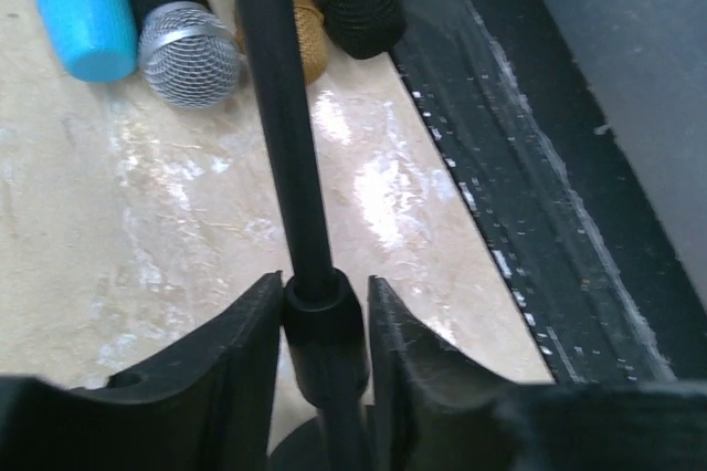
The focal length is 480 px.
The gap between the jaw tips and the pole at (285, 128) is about 2 in.
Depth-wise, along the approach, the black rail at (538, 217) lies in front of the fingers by 4 in.
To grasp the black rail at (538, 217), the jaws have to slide right.
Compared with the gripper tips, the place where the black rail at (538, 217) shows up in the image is higher.
